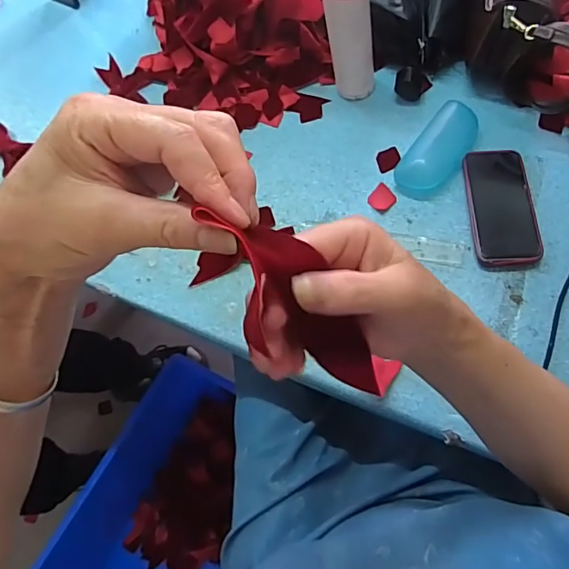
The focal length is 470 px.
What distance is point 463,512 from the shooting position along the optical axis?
0.349m

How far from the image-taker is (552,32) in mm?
477

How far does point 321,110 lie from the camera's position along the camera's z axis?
2.261 ft

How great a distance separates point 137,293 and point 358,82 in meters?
0.421

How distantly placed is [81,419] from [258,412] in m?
0.953

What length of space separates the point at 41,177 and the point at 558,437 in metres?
0.358

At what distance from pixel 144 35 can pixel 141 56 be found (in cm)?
5.9

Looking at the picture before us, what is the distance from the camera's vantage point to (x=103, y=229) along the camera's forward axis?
0.215 meters

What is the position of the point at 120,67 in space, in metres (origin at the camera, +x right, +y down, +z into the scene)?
(-0.270, -0.369, 0.807)

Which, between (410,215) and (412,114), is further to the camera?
(412,114)

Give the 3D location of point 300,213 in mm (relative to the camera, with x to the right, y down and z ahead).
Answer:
(25, -98, 634)

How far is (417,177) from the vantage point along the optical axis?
1.947 feet

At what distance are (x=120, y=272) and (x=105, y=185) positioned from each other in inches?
17.94

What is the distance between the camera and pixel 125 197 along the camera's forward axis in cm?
22.0

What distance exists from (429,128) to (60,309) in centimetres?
50.4

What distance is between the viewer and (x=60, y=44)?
2.891 ft

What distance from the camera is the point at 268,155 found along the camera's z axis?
683 millimetres

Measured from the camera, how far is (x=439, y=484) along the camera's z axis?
1.803 feet

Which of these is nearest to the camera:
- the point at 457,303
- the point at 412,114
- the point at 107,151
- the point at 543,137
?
the point at 107,151

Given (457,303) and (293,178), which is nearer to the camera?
(457,303)

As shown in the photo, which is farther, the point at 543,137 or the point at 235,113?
the point at 235,113

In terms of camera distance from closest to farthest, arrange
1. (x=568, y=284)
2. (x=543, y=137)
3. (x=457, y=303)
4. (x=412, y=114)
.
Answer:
1. (x=457, y=303)
2. (x=568, y=284)
3. (x=543, y=137)
4. (x=412, y=114)

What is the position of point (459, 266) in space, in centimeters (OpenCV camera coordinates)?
(21.3, -2.3, 54.9)
